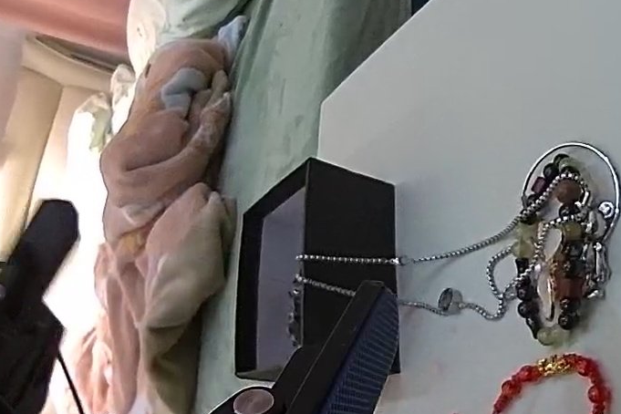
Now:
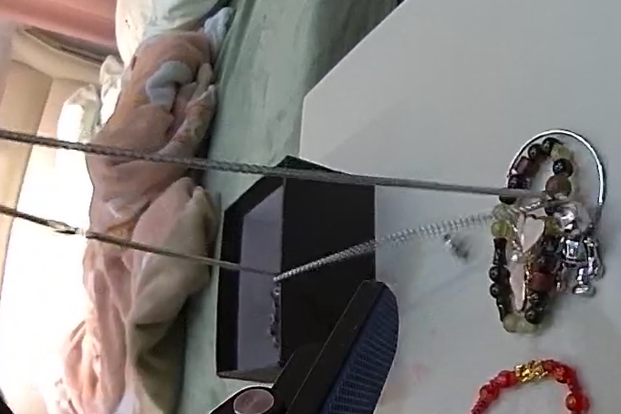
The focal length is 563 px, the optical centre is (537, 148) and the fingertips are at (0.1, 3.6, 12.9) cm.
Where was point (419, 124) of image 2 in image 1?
[438, 128]
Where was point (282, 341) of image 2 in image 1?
[304, 341]
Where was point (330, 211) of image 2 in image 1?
[351, 212]
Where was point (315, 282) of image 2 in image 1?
[335, 282]
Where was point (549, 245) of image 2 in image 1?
[572, 251]
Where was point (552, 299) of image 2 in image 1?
[577, 303]
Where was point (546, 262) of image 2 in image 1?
[571, 267]
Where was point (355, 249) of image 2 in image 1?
[374, 250]
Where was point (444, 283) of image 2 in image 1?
[463, 281]
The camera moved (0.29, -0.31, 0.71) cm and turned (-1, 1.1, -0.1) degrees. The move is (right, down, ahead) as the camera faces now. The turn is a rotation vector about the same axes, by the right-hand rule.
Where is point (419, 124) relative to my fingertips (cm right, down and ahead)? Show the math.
Same point in image 1: (438, 128)
Lens distortion: small
With the camera's turn undone = (438, 128) rotated by (1, -1.1, 0.1) degrees = (427, 118)
Disparity in x = 427 - 419 = 8 px, too small to triangulate
Depth ≈ 30.5 cm
Right of the camera = (x - centre x) · depth / focal length = (419 - 537) · 30.5 / 563 = -6.4 cm
Down from the camera = (y - centre y) · depth / focal length = (124 - 148) · 30.5 / 563 = -1.3 cm
Offset = (right, down, depth) - fingertips = (-6.4, -1.3, 30.5) - (0.1, 3.6, 12.9) = (-6.5, -4.9, 17.6) cm
Between the fingers? no
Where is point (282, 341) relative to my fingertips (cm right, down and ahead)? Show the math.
Same point in image 1: (304, 341)
Lens distortion: too large to triangulate
Depth ≈ 23.8 cm
Right of the camera ≈ -12.2 cm
Down from the camera ≈ 9.2 cm
Offset = (right, down, depth) - fingertips = (-12.2, 9.2, 23.8) - (0.1, 3.6, 12.9) = (-12.3, 5.6, 10.9) cm
Between the fingers? no
